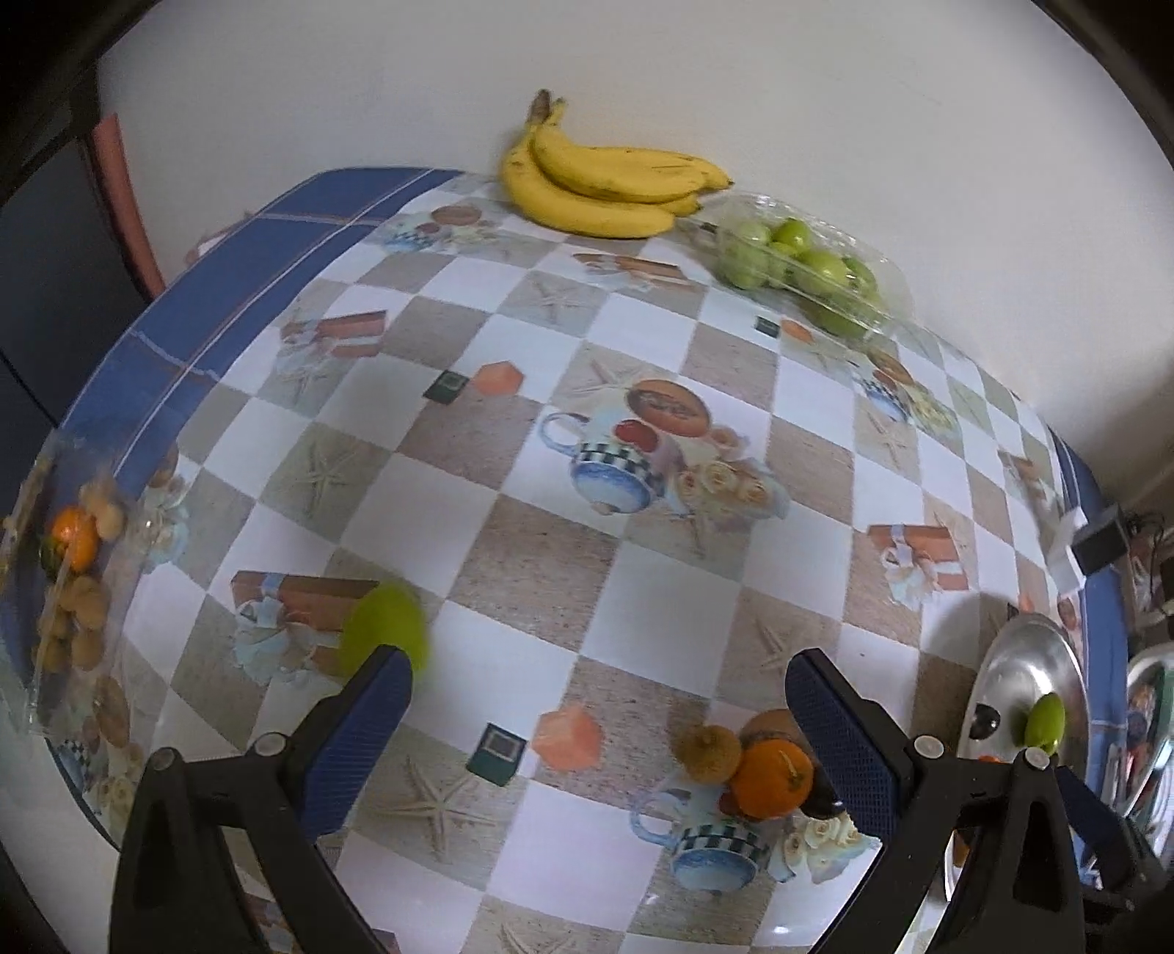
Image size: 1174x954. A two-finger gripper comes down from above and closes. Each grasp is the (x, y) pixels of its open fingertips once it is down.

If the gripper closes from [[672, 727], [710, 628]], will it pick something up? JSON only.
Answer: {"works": false, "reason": "misses"}

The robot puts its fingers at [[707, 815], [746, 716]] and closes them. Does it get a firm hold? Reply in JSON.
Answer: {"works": true}

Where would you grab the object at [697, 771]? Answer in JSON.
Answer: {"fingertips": [[706, 815], [776, 713]]}

